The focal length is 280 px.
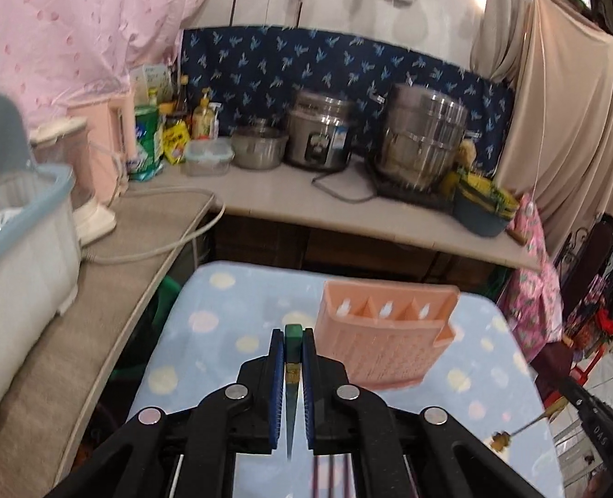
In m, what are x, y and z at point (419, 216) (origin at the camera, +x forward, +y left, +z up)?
(0.823, -0.348, 0.101)

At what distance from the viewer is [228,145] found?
855 mm

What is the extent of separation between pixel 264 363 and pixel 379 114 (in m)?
1.200

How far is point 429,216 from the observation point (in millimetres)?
839

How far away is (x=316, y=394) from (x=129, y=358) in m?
0.596

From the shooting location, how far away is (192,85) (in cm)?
101.3

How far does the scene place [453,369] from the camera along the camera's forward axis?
40.9 centimetres

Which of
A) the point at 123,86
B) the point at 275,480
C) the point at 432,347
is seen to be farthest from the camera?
the point at 123,86

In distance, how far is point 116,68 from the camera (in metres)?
0.602

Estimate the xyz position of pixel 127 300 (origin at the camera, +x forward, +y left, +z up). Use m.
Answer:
(0.341, 0.255, -0.071)

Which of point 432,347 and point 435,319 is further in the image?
point 435,319

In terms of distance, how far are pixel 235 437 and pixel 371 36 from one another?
1363 millimetres

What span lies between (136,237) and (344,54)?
39.18 inches

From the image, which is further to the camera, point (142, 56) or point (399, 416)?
point (142, 56)

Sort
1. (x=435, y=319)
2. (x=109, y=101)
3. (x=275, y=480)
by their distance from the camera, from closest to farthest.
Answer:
(x=275, y=480) < (x=435, y=319) < (x=109, y=101)

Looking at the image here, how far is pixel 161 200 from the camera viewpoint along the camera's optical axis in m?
0.582

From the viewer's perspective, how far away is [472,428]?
0.313 meters

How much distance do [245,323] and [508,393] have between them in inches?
19.30

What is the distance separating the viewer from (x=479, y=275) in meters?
0.915

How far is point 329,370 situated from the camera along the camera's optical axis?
8.9cm

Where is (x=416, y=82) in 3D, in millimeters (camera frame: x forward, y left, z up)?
(965, -461, 690)

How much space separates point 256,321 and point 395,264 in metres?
0.580

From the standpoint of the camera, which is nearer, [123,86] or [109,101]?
[109,101]
